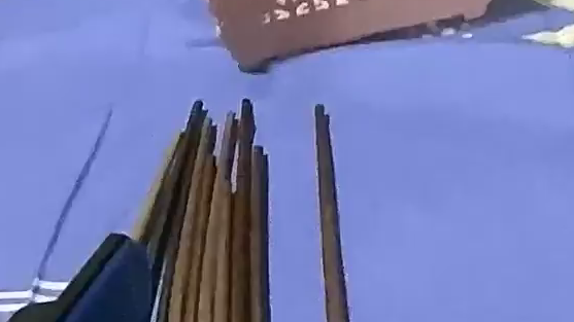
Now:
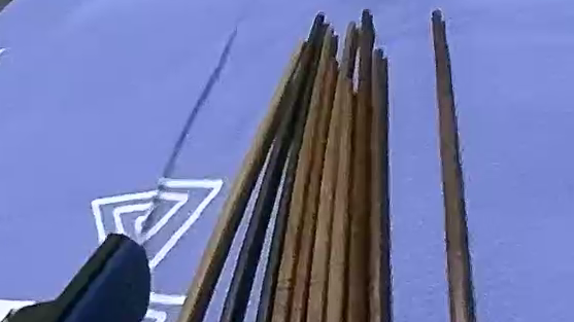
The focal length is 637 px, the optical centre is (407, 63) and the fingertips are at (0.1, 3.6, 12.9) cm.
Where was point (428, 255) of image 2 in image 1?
out of view
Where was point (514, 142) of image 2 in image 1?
[401, 259]
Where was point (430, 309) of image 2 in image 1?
out of view
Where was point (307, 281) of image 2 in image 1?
out of view
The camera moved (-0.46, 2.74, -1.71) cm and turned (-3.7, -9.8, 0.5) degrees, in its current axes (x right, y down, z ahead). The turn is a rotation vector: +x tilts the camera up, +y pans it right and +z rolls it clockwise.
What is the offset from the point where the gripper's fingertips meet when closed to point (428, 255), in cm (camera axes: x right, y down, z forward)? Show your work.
Match in image 1: out of view, so can't triangulate
Estimated depth ≈ 22.7 cm
Right of the camera ≈ 0.8 cm
Down from the camera ≈ 7.1 cm
Offset = (right, down, depth) − fingertips = (0.8, 7.1, 22.7) − (0.1, 3.6, 12.9) = (0.7, 3.5, 9.8) cm
Would closing now pinch that exact spot? no
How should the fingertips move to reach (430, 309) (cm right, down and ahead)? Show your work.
Match in image 1: out of view, so can't triangulate
Estimated depth ≈ 21.0 cm
Right of the camera ≈ 0.8 cm
Down from the camera ≈ 8.6 cm
Offset = (right, down, depth) − fingertips = (0.8, 8.6, 21.0) − (0.1, 3.6, 12.9) = (0.7, 5.0, 8.1) cm
Would closing now pinch that exact spot? no
